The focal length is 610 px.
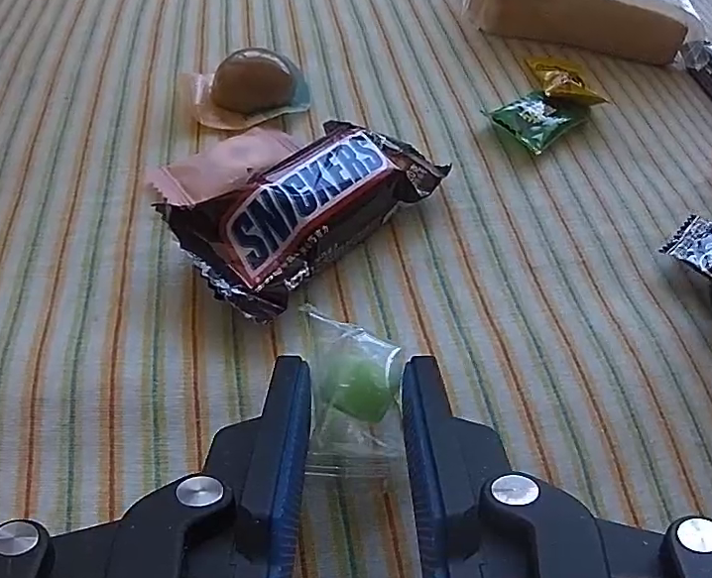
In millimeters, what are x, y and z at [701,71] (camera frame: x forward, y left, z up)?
(253, -172, 103)

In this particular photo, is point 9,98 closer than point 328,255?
No

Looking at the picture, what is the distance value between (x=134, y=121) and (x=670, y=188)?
19.5 centimetres

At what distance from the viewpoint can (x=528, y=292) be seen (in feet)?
0.55

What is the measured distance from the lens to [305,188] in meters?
0.15

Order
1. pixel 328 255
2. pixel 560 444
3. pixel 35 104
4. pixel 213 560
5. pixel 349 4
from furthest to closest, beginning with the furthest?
1. pixel 349 4
2. pixel 35 104
3. pixel 328 255
4. pixel 560 444
5. pixel 213 560

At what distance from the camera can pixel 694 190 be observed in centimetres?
20.6

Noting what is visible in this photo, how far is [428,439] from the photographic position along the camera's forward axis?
0.09 meters

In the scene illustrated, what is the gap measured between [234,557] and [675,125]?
0.24 meters

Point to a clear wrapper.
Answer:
[357, 390]

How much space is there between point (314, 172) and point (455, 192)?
0.170 ft

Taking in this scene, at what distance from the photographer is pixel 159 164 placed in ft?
0.59

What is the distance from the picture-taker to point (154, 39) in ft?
0.72

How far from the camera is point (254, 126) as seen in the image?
0.20m

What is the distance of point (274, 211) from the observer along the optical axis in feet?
0.49

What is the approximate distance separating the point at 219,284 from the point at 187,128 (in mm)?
75

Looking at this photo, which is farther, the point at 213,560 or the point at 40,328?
the point at 40,328

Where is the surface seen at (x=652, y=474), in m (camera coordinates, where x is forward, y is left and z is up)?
(0.134, -0.072, -0.047)
